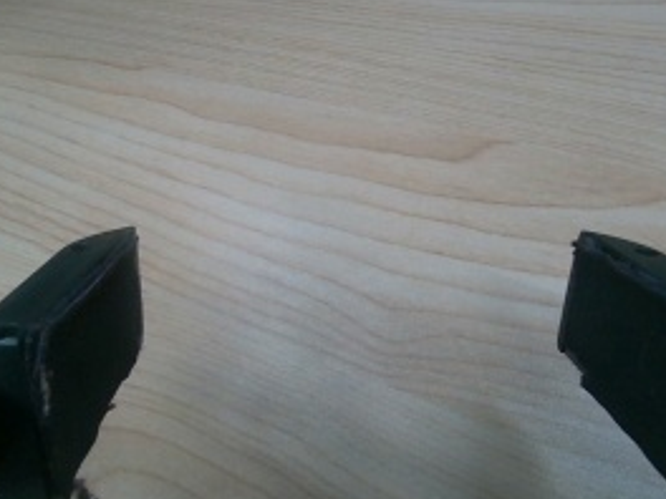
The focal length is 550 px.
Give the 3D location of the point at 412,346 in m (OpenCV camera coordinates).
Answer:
(0.018, 0.022, 0.129)

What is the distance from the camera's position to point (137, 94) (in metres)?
0.195

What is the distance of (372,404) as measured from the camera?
0.399ft

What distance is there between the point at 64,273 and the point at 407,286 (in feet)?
0.279

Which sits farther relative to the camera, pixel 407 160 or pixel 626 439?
pixel 407 160

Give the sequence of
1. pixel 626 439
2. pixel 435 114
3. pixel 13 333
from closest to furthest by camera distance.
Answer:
pixel 13 333 → pixel 626 439 → pixel 435 114

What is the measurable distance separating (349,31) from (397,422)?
0.151 meters

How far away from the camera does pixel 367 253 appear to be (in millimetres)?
146

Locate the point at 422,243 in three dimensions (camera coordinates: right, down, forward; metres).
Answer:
(0.023, -0.002, 0.147)

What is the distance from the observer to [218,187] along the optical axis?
0.539 feet

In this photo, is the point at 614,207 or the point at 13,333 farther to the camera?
the point at 614,207

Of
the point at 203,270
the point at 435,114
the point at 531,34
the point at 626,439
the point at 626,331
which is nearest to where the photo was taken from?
the point at 626,331

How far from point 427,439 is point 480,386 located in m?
0.017

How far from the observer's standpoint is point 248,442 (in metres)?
0.118

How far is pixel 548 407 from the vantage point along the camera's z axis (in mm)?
119

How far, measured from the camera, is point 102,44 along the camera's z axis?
21.8 cm

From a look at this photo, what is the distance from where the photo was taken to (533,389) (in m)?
0.121

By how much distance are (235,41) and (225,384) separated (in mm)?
142

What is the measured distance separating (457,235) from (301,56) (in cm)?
9.8

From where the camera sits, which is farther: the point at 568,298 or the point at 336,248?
the point at 336,248

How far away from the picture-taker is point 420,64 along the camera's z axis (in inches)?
7.60

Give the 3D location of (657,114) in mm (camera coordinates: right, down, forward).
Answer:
(97, -41, 169)

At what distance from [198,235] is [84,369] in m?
0.082
